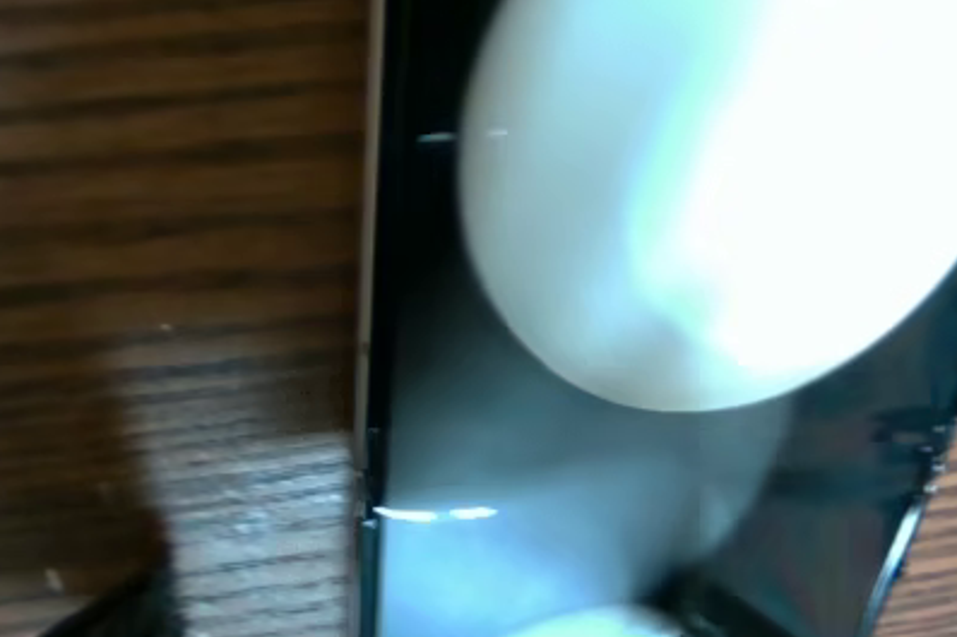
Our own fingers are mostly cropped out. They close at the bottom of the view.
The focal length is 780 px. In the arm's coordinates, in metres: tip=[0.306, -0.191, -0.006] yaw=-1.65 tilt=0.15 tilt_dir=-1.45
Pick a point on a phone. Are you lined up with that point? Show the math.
Phone: at (551, 496)
Spot straight below the gripper: (424, 610)
Offset right in the image ~ 0.015 m
Offset up in the image ~ 0.017 m
Image right, in the arm's axes = (cos(yaw), sin(yaw)) = (cos(-1.65), sin(-1.65)) = (-0.079, -0.997)
Image up, in the arm's axes = (-sin(yaw), cos(yaw)) = (0.997, -0.079)
Move = offset right * image right + offset up * image up = 0.015 * (-0.079, -0.997) + 0.017 * (0.997, -0.079) = (0.016, -0.016) m
Target = tip + move = (0.306, -0.191) + (0.016, -0.016) = (0.322, -0.207) m
Distance to move = sqrt(0.016**2 + (-0.016)**2) = 0.023 m
Lined up (within 0.02 m)? 0.023 >= 0.02, so no
